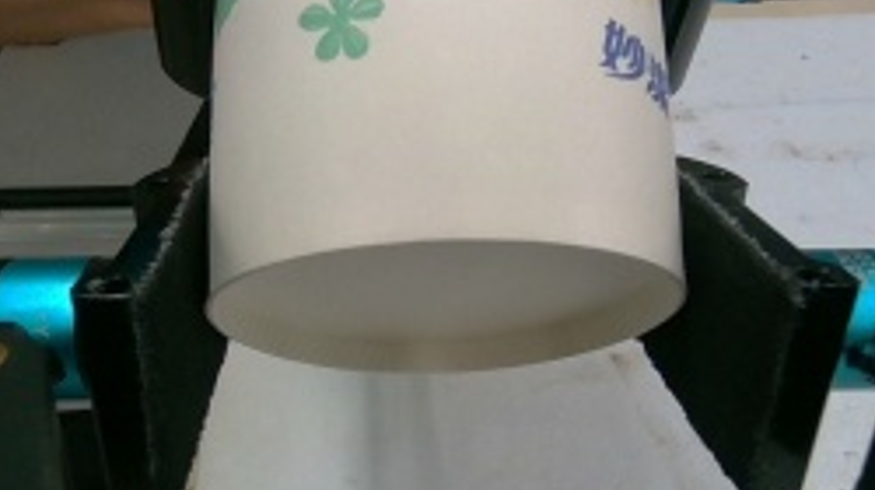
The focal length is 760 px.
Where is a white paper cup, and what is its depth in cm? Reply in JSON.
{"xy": [446, 211], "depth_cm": 6.9}
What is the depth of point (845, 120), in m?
0.405
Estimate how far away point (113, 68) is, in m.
2.209
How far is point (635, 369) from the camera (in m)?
0.260
